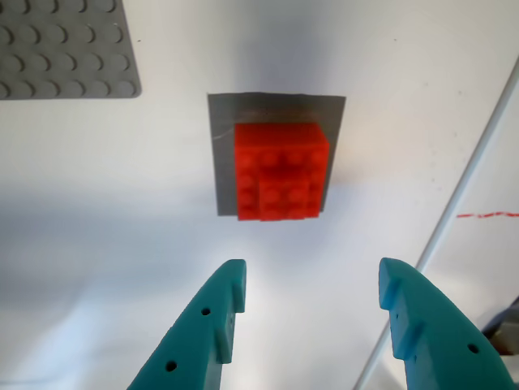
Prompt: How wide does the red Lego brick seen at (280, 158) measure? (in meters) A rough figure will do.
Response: 0.03m.

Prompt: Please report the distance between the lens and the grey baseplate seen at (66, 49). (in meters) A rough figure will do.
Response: 0.08m.

